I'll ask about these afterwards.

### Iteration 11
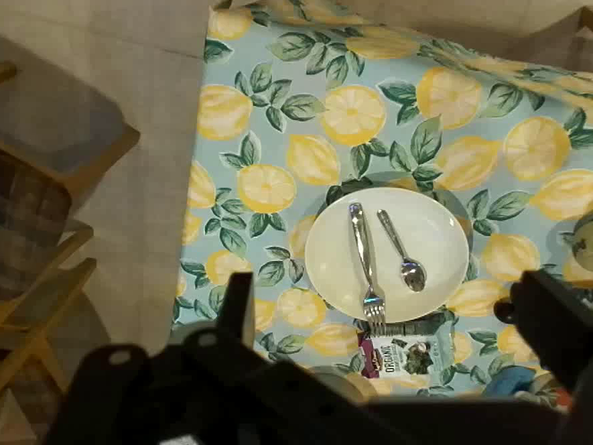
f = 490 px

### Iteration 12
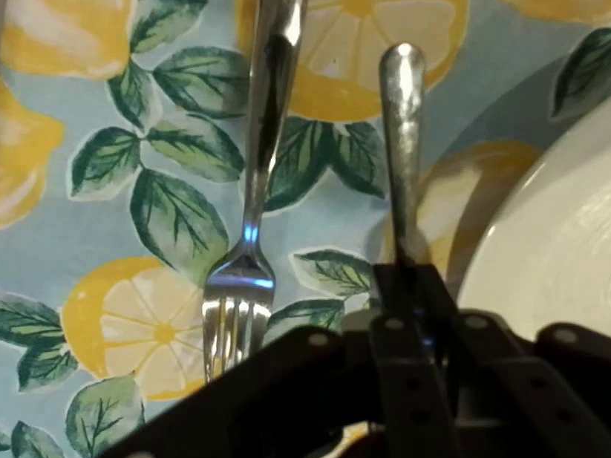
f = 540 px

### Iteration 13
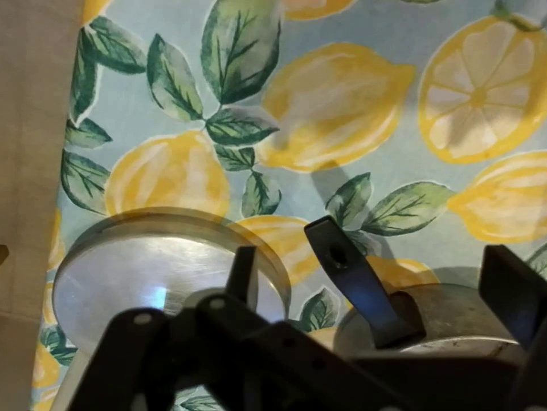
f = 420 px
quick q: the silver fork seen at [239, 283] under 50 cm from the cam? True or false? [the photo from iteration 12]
True
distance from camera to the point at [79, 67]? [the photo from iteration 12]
I'd estimate 18.4 cm.
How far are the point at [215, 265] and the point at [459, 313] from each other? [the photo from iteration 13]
My estimate is 16.0 cm.
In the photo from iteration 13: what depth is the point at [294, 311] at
Roughly 31.0 cm.
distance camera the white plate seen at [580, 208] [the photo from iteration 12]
I'd estimate 22.0 cm.
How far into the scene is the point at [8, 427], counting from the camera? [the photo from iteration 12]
25.8 cm or so.
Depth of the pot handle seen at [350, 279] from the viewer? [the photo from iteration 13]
That's 21.7 cm.
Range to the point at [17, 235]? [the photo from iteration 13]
Approximately 121.4 cm.
